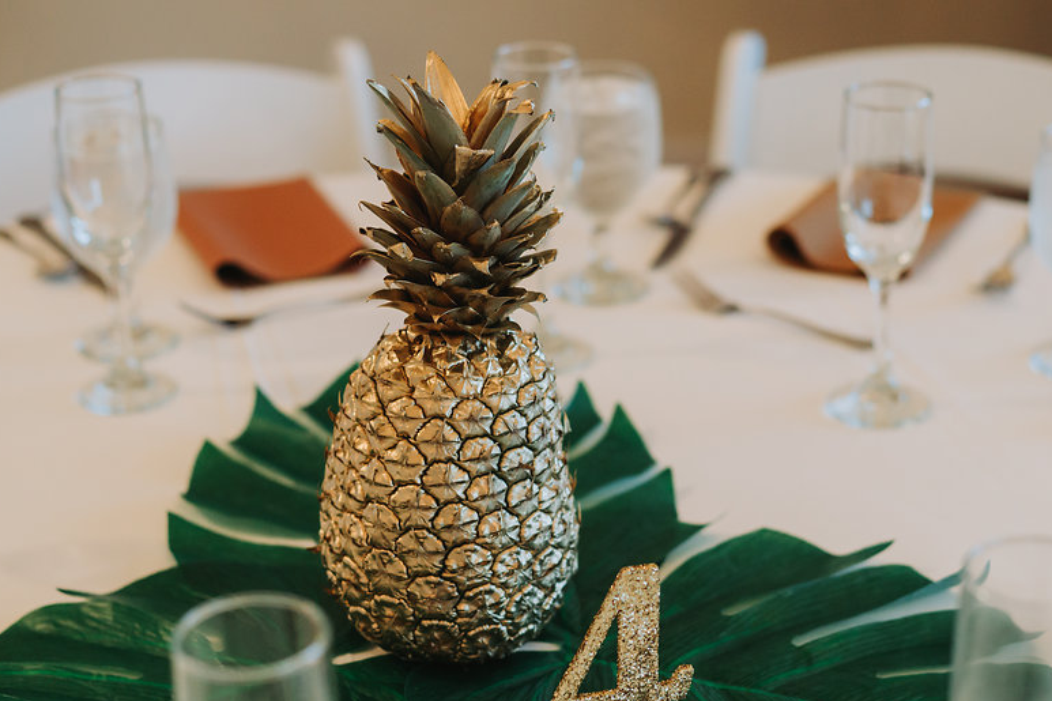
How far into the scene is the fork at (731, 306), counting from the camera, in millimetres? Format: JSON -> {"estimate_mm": 1445}
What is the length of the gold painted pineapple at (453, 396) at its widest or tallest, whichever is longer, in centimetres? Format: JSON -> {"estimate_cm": 27.7}
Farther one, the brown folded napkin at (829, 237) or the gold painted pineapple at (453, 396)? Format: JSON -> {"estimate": "brown folded napkin"}
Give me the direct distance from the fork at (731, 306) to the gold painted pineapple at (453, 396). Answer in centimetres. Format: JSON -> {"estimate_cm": 50.0}
